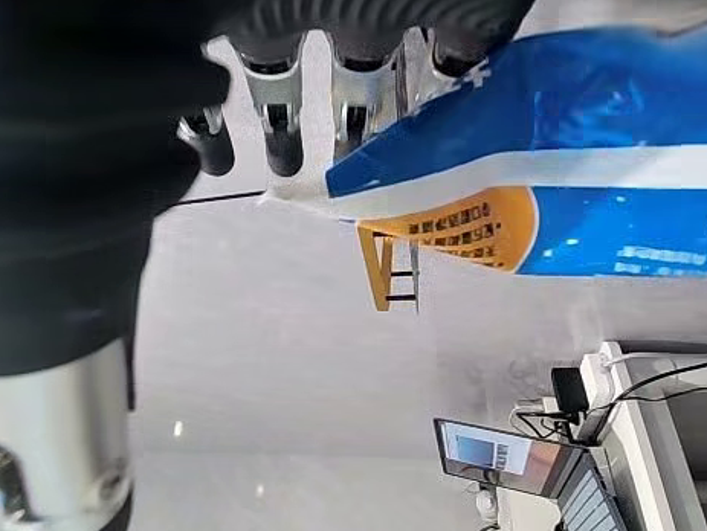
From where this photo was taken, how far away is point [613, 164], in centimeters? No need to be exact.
roughly 14 cm
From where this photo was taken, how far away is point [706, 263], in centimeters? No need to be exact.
roughly 15 cm
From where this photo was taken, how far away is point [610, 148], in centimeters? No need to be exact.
roughly 13 cm
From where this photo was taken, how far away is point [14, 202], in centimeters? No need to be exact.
roughly 6 cm
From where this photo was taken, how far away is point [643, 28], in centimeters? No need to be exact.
roughly 11 cm
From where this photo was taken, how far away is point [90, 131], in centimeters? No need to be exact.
roughly 6 cm
